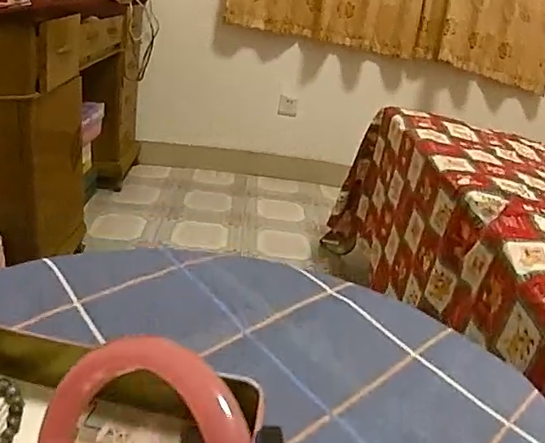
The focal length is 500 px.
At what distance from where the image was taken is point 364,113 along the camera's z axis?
229.0cm

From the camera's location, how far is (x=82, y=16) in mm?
1281

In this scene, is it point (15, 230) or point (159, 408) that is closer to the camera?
point (159, 408)

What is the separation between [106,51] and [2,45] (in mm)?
676

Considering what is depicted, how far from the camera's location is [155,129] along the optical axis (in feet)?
7.527

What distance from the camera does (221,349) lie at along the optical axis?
1.101ft

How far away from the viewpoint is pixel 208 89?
2221 mm

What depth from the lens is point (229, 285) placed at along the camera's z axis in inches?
15.64

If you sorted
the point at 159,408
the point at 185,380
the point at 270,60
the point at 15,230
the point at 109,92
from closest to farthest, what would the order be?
1. the point at 185,380
2. the point at 159,408
3. the point at 15,230
4. the point at 109,92
5. the point at 270,60

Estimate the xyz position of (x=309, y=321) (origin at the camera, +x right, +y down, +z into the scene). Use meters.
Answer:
(0.029, 0.076, 0.376)

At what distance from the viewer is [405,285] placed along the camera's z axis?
3.383 feet

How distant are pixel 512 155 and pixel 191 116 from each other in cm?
152.9

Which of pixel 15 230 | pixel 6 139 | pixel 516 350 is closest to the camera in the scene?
pixel 516 350

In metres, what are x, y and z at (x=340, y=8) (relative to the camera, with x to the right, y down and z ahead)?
(0.304, -0.923, 2.002)

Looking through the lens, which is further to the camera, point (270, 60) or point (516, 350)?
point (270, 60)

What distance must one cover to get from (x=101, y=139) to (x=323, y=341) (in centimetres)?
178.1

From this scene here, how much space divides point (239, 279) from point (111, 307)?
109 millimetres

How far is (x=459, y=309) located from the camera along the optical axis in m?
0.766

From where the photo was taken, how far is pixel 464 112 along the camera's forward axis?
227.5 cm

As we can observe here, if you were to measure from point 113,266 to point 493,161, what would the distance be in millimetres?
887

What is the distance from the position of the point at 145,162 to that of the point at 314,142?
80.2 centimetres

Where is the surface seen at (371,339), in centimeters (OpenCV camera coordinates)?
(7.6, 8.7, 36.6)

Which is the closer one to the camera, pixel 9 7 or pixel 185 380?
pixel 185 380
